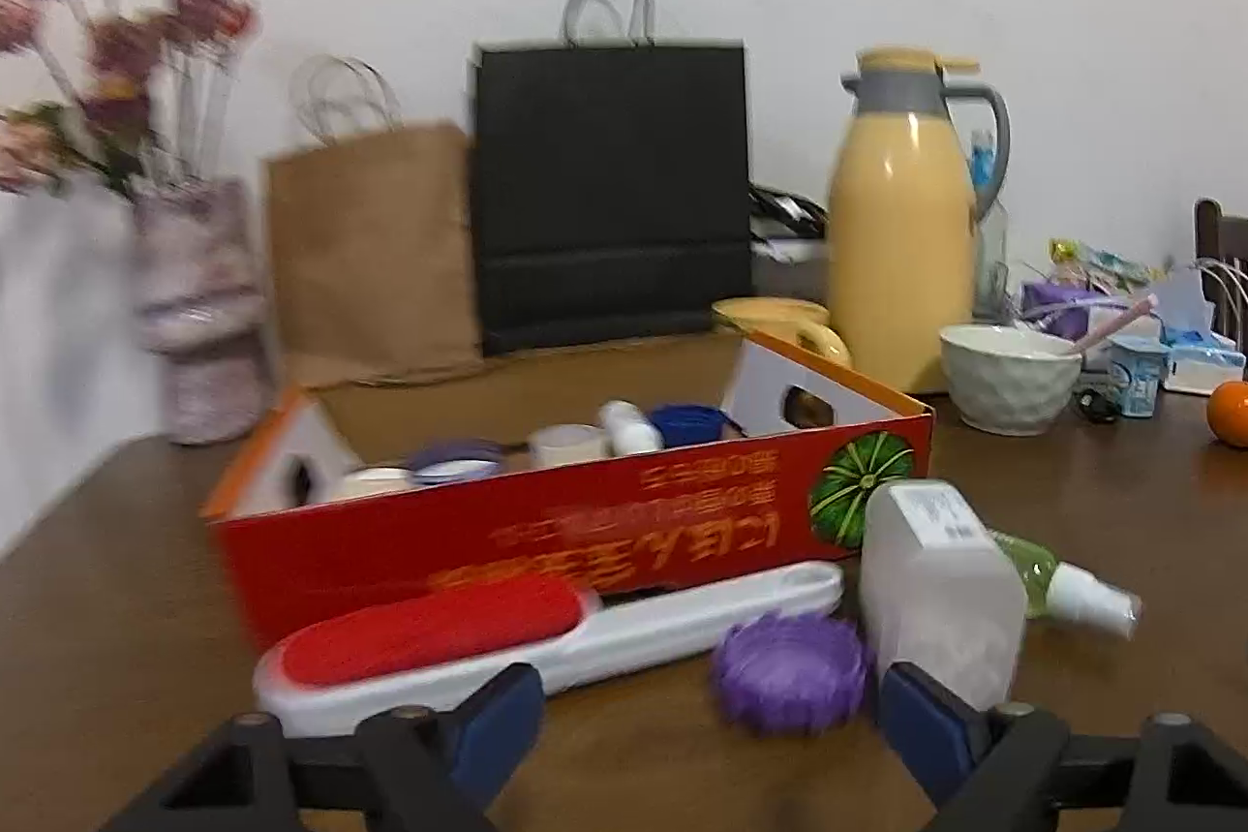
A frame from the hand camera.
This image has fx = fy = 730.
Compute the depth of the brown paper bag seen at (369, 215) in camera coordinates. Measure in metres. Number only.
0.576

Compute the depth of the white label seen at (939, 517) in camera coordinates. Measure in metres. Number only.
0.246

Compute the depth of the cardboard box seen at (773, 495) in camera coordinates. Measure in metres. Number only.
0.319

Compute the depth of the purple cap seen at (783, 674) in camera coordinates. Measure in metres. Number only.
0.236

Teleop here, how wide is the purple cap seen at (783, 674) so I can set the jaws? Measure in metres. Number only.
0.053

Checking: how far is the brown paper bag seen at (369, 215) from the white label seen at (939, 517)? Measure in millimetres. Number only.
580

